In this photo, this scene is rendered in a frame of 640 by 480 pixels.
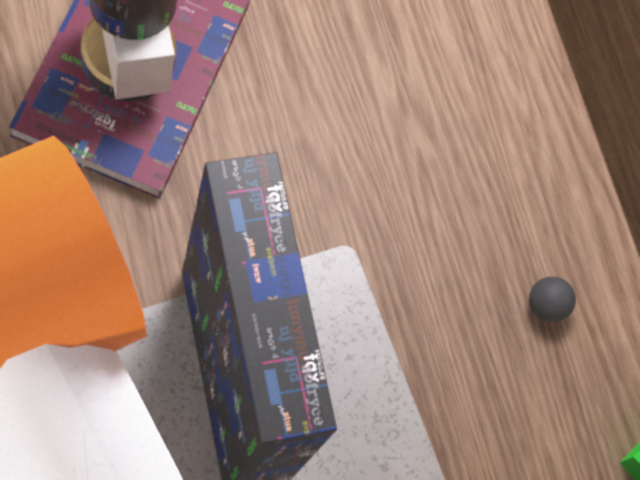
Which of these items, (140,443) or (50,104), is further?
(50,104)

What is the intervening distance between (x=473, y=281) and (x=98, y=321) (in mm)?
752

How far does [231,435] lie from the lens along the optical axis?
108.5cm

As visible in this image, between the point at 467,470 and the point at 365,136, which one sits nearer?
the point at 467,470

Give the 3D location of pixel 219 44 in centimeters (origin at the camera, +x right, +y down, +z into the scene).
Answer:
(-9.4, -18.3, 130.2)

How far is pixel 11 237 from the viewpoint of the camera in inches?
22.09

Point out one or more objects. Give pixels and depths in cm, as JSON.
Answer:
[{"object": "box", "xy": [254, 324], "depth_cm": 96.0}]

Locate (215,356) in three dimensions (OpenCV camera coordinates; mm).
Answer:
(-83, 93, 1105)

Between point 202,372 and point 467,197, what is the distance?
12.08 inches

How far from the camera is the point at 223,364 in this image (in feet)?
3.50

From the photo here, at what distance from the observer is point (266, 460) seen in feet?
3.35

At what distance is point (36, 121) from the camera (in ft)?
4.10

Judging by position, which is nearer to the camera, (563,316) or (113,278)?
(113,278)

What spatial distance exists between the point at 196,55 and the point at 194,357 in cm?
28.3

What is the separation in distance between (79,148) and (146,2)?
0.20 m

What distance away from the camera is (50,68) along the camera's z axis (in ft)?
4.16

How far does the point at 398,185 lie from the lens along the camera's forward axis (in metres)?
1.31

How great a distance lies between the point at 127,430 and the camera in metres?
0.58
